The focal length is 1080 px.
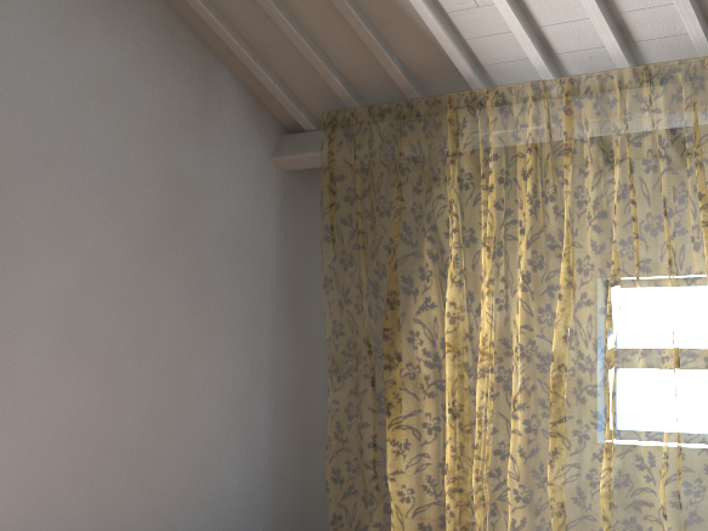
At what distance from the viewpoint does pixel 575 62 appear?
5.49 meters

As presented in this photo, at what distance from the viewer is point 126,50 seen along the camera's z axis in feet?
19.3

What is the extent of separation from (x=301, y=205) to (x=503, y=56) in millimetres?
1888

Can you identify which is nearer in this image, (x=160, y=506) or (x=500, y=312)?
(x=160, y=506)

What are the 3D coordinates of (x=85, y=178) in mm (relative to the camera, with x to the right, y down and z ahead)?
(-1352, -444, 5620)

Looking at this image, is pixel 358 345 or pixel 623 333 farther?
pixel 358 345

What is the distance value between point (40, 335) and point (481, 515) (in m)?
16.3

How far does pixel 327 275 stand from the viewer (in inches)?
678

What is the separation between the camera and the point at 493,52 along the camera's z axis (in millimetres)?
5620

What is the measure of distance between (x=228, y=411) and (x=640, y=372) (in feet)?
22.6

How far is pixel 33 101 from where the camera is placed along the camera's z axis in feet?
17.7

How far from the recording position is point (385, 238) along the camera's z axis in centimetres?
1675

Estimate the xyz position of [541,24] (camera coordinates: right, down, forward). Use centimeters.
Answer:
(94, -121, 532)

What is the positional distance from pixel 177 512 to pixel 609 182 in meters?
9.49

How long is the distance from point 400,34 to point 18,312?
93.5 inches

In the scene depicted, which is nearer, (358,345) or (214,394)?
(214,394)

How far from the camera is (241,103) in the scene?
655 centimetres

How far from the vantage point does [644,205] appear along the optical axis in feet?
44.7

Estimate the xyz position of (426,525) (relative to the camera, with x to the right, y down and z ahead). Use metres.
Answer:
(1.05, 3.71, 15.39)

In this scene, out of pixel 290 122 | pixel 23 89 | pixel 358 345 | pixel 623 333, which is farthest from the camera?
pixel 358 345

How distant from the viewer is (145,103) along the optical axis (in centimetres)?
595

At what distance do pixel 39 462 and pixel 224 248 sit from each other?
5.44 ft

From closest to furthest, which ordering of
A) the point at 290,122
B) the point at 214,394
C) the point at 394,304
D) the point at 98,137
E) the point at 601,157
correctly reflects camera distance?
the point at 98,137
the point at 214,394
the point at 290,122
the point at 601,157
the point at 394,304
